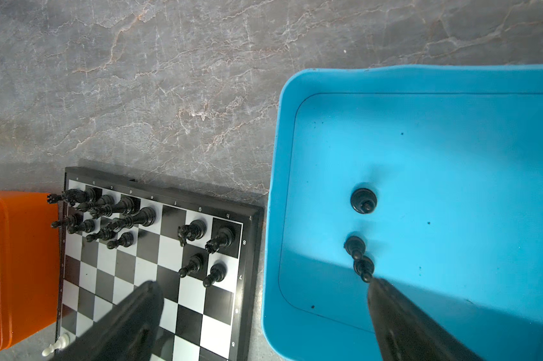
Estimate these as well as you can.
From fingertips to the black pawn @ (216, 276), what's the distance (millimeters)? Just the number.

122

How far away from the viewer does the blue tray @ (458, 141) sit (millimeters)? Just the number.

157

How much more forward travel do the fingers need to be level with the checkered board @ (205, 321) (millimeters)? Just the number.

68

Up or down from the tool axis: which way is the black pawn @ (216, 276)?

down

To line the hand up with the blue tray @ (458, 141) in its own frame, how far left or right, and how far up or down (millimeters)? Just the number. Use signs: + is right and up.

144, 33

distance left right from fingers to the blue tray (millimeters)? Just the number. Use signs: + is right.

144

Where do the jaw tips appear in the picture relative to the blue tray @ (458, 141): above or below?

below

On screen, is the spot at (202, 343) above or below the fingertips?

below

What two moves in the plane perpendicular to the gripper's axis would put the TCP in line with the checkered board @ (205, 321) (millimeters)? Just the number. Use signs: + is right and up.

-57, -140

